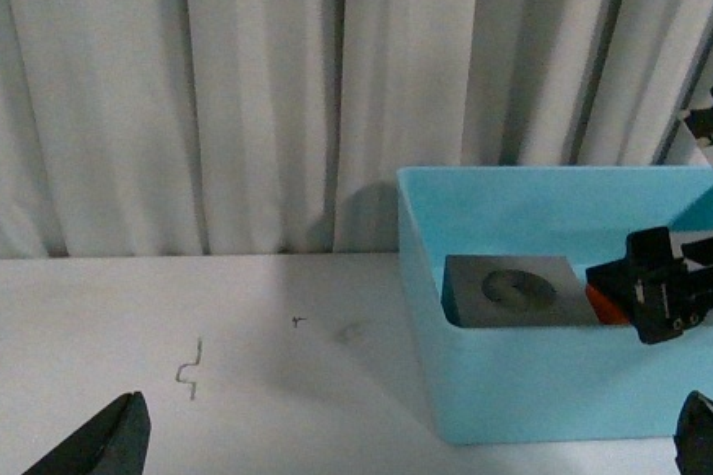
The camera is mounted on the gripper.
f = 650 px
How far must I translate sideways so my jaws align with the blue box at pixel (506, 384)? Right: 9.2 cm
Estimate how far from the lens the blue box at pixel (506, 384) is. Around 39.4 cm
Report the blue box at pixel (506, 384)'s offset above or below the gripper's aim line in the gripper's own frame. Down: 19.2 cm
